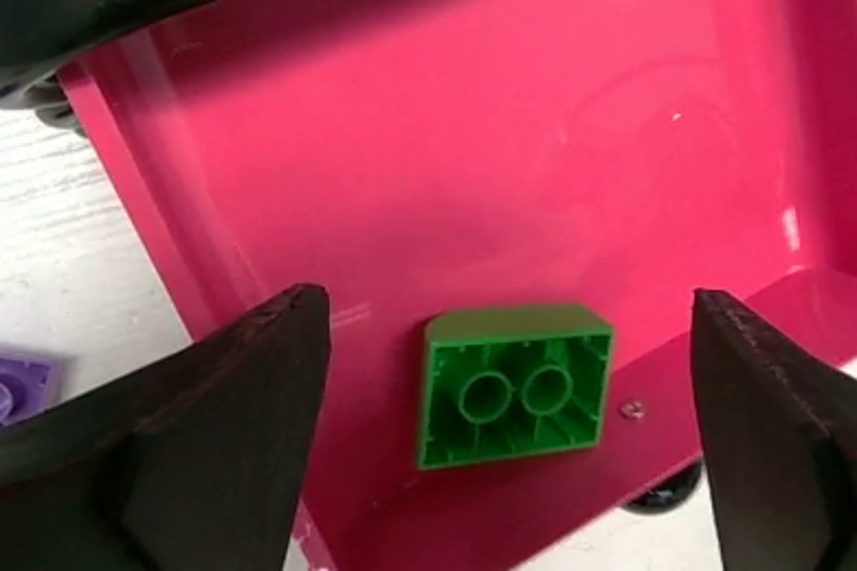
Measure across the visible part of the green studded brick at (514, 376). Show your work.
True size ≈ 3.5 cm
Edge pixels: (514, 308), (514, 457)
Size in the image = 457 - 308 = 149 px
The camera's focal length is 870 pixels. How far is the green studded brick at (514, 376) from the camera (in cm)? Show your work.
Distance from the camera = focal length · true size / size in the image = 870 · 3.5 / 149 = 20.4 cm
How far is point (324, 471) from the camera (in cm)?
20.0
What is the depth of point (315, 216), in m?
0.191
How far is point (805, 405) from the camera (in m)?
0.091
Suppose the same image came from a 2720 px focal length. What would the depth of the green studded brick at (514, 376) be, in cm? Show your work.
Distance from the camera = focal length · true size / size in the image = 2720 · 3.5 / 149 = 63.9 cm
